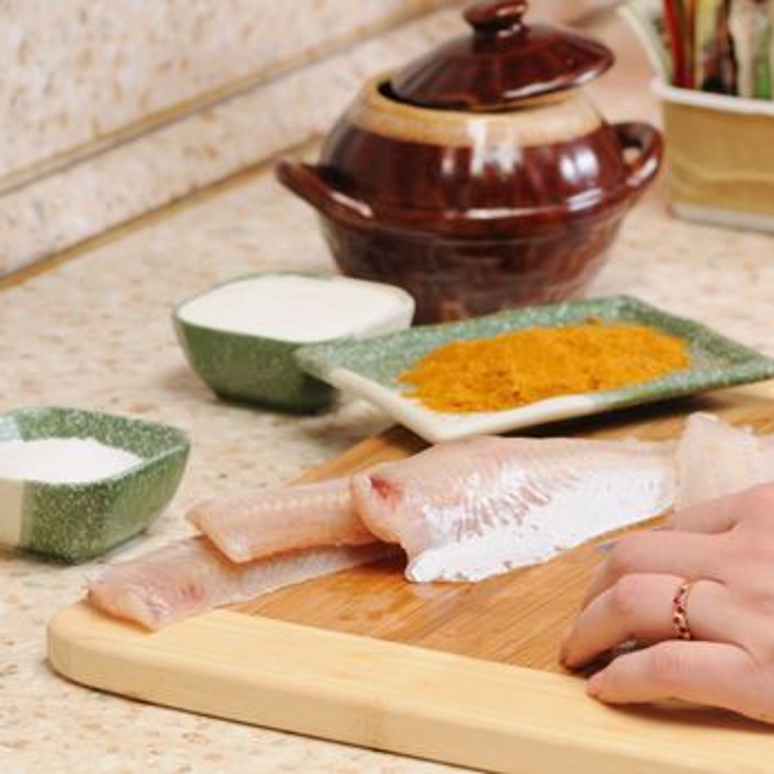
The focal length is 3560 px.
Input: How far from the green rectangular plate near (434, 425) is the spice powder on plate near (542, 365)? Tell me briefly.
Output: approx 0.07 m
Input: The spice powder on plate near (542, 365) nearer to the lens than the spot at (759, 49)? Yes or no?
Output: Yes
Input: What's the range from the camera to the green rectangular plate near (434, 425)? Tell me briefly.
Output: The camera is 1.35 m from the green rectangular plate near (434, 425).
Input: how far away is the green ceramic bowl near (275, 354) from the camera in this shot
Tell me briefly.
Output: Somewhere near 1.41 m.
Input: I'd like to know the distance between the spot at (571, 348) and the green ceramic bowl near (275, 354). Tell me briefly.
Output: My estimate is 0.12 m.
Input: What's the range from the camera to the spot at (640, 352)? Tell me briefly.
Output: Around 1.43 m.
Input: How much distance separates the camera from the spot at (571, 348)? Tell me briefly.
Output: Its depth is about 1.42 m.
